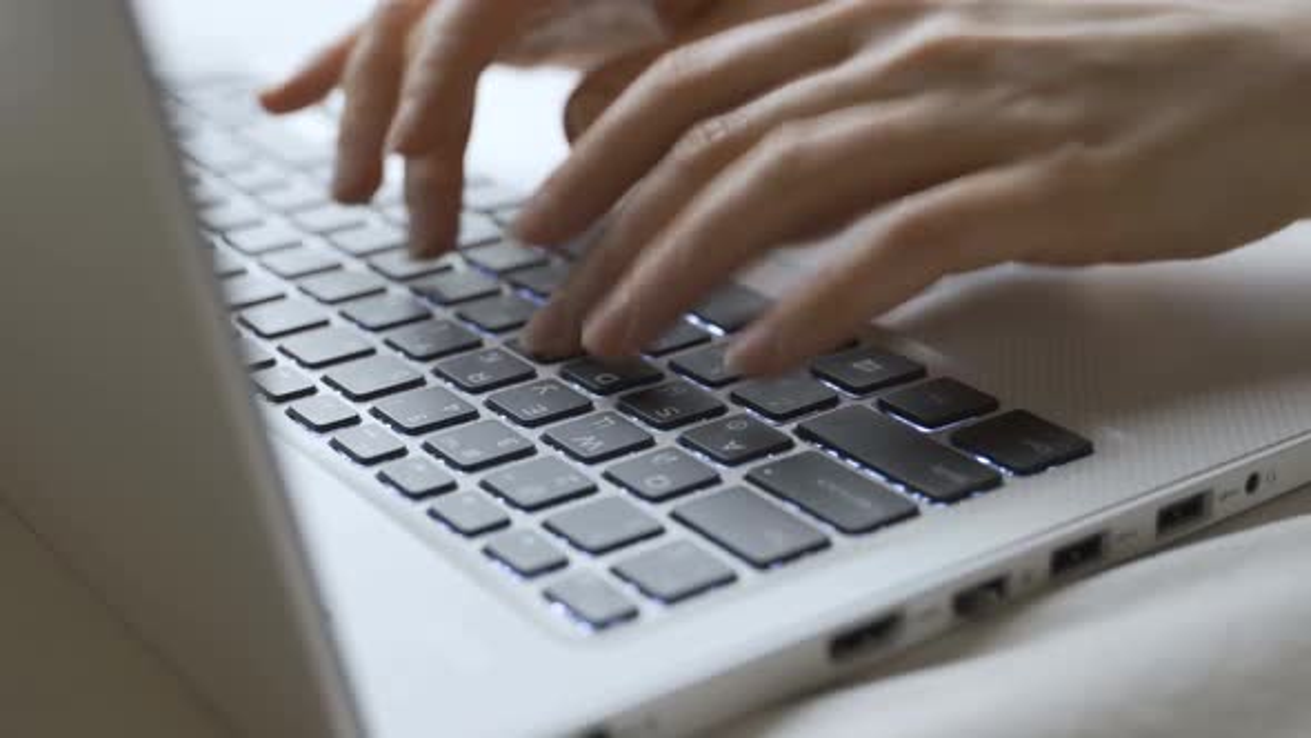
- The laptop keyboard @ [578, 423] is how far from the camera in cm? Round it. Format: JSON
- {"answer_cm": 43}
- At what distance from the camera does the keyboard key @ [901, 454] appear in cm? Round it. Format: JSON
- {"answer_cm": 42}
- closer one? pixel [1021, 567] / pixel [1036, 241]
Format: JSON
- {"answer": "pixel [1021, 567]"}
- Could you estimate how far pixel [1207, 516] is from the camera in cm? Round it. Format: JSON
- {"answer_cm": 41}
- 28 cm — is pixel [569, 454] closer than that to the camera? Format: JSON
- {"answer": false}
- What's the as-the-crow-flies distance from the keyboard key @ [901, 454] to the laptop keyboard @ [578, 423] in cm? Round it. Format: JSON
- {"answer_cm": 6}
